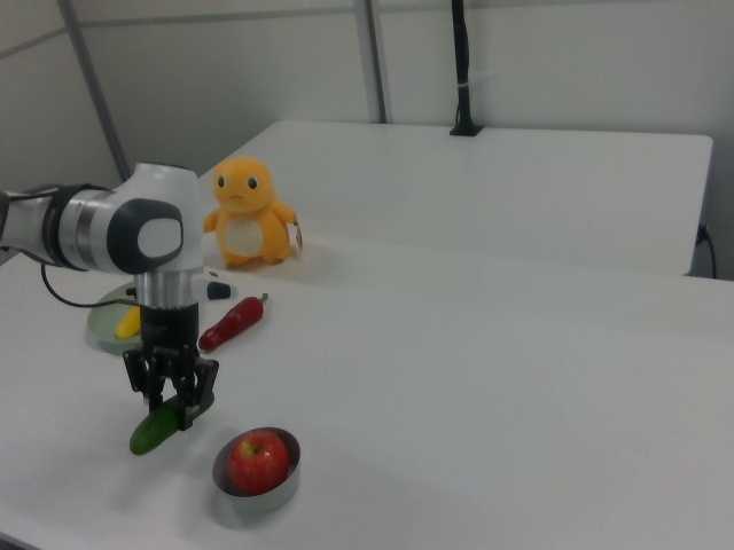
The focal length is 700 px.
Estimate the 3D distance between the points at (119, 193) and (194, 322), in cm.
20.4
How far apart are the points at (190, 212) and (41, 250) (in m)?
0.178
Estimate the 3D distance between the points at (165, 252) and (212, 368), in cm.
18.4
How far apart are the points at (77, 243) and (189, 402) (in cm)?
27.1
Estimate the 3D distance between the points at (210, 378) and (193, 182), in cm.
26.1
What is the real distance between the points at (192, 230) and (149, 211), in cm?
9.0
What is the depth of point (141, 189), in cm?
82.3
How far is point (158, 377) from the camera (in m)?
0.949
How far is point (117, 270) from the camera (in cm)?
79.9
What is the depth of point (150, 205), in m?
0.814
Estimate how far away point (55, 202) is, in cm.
81.4
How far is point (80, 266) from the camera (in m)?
0.819
